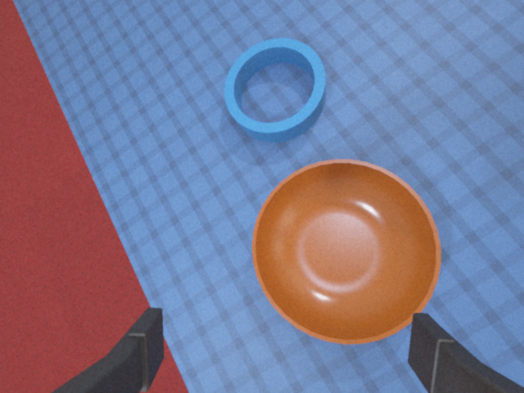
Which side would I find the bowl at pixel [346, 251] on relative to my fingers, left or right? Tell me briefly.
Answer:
Should be right.
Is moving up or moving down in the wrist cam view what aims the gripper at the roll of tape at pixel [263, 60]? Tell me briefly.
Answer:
Up, toward the roll of tape.
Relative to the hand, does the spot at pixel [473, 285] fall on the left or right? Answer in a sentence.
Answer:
I'm going with right.
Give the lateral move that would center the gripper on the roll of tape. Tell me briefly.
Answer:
About 0.9 cm left, I think.
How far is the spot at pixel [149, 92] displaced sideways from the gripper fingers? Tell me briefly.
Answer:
Maybe 13.7 cm left.
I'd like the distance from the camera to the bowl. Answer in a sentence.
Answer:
It's roughly 24.5 cm from the lens.
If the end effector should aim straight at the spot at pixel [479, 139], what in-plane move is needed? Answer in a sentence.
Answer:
The offset is 16.9 cm right and 7.5 cm up.
